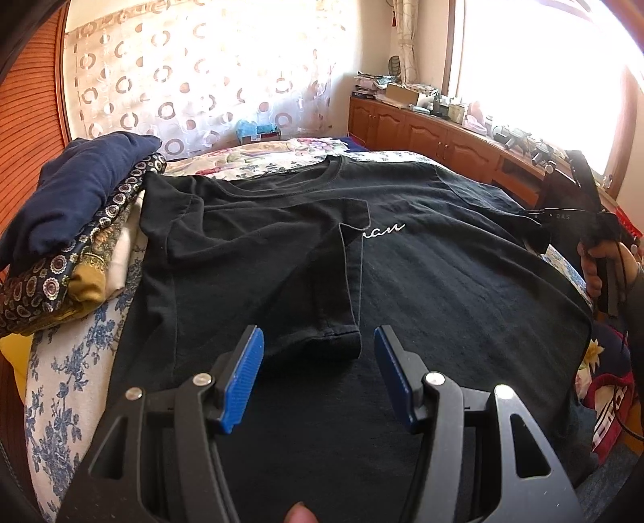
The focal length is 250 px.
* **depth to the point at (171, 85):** 47.3 inches
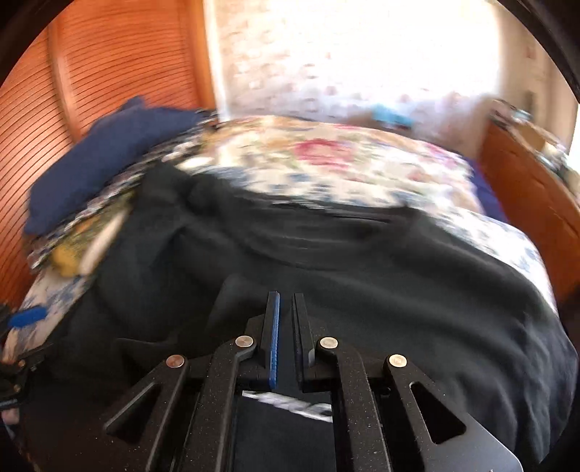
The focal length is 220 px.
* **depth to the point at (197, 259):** 6.7 inches
